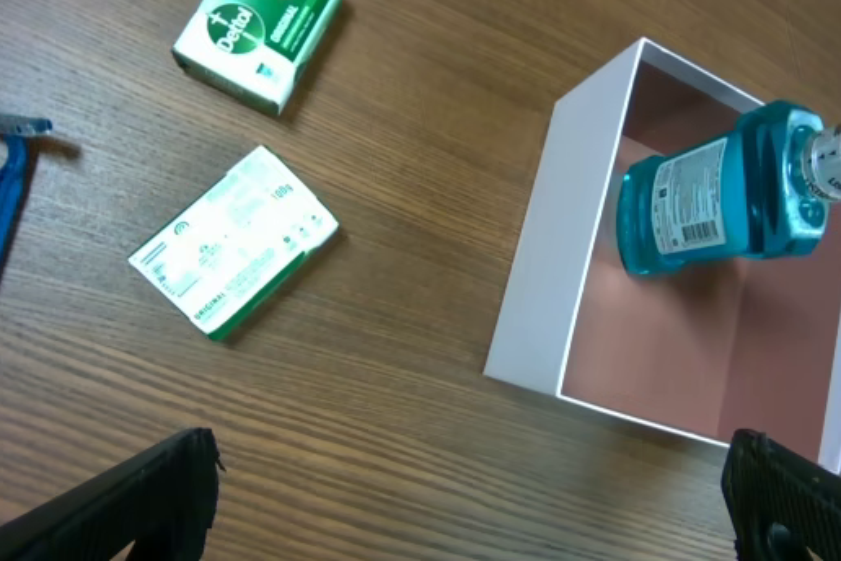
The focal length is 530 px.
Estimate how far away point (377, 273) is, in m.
0.308
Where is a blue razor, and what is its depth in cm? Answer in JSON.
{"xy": [18, 128], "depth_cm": 24.0}
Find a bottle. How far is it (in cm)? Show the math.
Location: (724, 201)
Endpoints: (761, 108), (780, 255)
Size in pixels = sqrt((780 - 761)**2 + (255 - 108)**2) = 148 px
Real size ~ 7.3 cm
Depth = focal length * real size / size in pixels = 530 * 7.3 / 148 = 26.1 cm
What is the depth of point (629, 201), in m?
0.349
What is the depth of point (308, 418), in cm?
28.8
